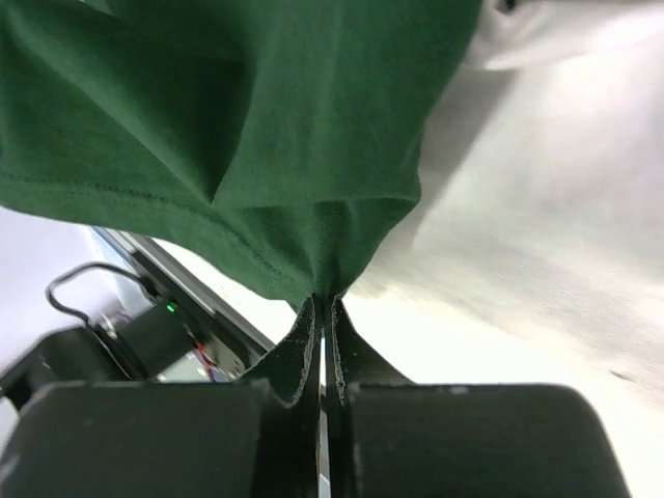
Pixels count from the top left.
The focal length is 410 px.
1. Determine whether the spot at 399,192 or the spot at 366,247 is closer to the camera. Answer in a sentence.
The nearer to the camera, of the spot at 399,192 and the spot at 366,247, is the spot at 399,192.
2. Determine whether the spot at 242,462 or the spot at 619,201 is closer to the camera. Answer in a sentence.
The nearer to the camera, of the spot at 242,462 and the spot at 619,201, is the spot at 242,462.
3. Determine whether the spot at 256,285 or the spot at 329,128 is closer to the camera. Answer in a sentence.
The nearer to the camera, of the spot at 256,285 and the spot at 329,128, is the spot at 329,128.
4. please estimate depth for the spot at 617,404
Answer in centimeters. Answer in a sentence.
The estimated depth of the spot at 617,404 from the camera is 12.0 cm.
5. Checking: how far is the spot at 399,192 from the spot at 242,462 in centimeters? Reply in plain English.
Straight-line distance, the spot at 399,192 to the spot at 242,462: 8.7 cm.
6. What is the true 3D distance from the spot at 619,201 to the spot at 256,285 in centimeters? Answer in a sentence.
The real-world distance between the spot at 619,201 and the spot at 256,285 is approximately 12.3 cm.
